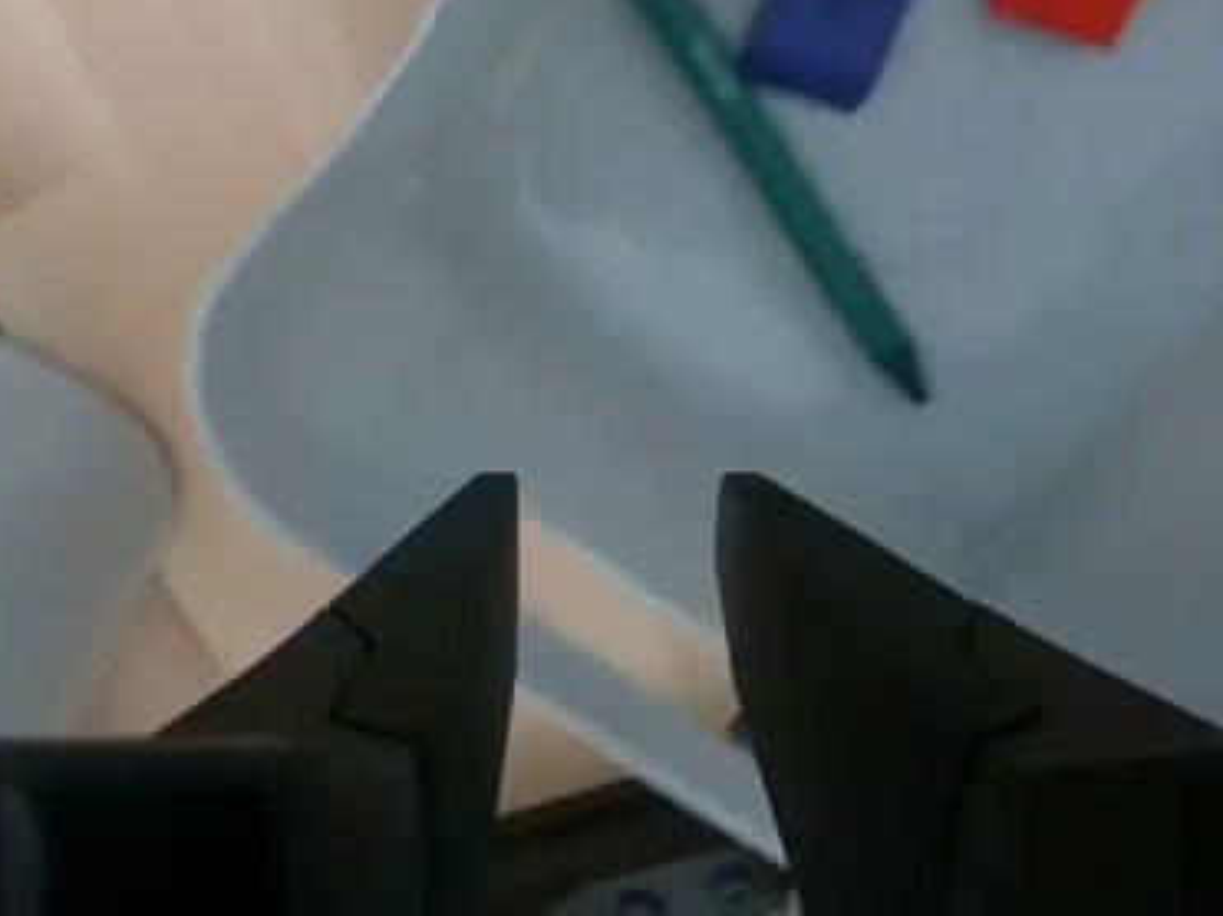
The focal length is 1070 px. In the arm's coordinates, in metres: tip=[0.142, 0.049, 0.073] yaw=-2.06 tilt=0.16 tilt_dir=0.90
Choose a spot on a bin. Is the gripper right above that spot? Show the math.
Bin: pixel (479, 225)
Where the gripper would land: (672, 284)
Gap right in the image ≈ -0.034 m
Gap up in the image ≈ 0.009 m
Image right, in the arm's axes = (cos(yaw), sin(yaw)) = (cos(-2.06), sin(-2.06)) = (-0.470, -0.883)
Image up, in the arm's axes = (-sin(yaw), cos(yaw)) = (0.883, -0.470)
Move = gap right × image right + gap up × image up = -0.034 × (-0.470, -0.883) + 0.009 × (0.883, -0.470) = (0.024, 0.026) m
New position = tip + move = (0.142, 0.049) + (0.024, 0.026) = (0.166, 0.075) m
Length of the move = √(0.024² + 0.026²) = 0.035 m
Lined up (within 0.02 m)? 0.035 ≥ 0.02, so no
